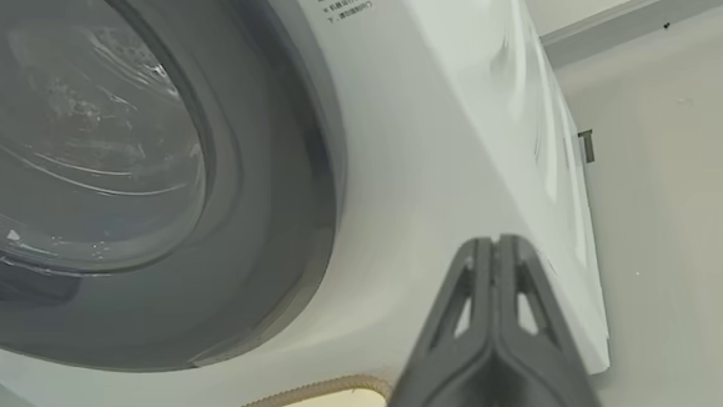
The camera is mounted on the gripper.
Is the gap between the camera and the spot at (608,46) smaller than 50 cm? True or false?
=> false
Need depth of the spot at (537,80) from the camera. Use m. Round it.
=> I'd say 0.65 m.
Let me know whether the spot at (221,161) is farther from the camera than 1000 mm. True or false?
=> false
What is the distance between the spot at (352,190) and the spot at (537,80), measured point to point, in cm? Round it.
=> Straight line: 31 cm.
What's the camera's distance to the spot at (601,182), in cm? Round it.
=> It's roughly 79 cm from the lens.
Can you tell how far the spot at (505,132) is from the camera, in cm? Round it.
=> Close to 45 cm.
